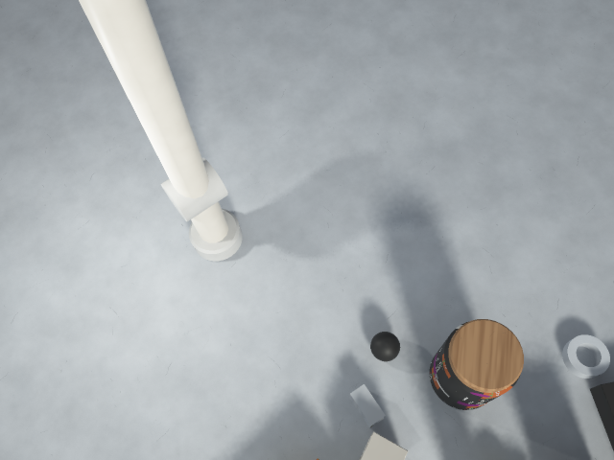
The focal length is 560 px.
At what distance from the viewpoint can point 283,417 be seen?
73.5cm

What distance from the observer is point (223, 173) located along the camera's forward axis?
0.898 meters

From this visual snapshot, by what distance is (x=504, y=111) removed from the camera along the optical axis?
0.923m

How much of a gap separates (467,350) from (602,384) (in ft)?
0.705

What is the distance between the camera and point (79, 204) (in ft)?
2.908

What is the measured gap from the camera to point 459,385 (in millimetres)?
626

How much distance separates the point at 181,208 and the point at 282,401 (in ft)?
0.947

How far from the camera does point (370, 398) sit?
2.324ft

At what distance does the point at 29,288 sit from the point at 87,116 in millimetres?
313

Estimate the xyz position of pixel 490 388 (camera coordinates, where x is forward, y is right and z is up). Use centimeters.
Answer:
(60.4, 19.9, -17.2)

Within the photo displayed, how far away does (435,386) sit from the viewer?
72.0 centimetres

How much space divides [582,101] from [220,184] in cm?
63.2

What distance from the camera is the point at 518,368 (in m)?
0.611

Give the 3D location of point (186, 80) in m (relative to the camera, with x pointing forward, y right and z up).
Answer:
(0.982, -0.212, 0.262)

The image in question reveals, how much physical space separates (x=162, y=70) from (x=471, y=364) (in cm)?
44.0

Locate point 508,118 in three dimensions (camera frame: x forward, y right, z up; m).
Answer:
(0.917, 0.333, 0.184)

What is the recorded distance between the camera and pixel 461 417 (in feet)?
2.376
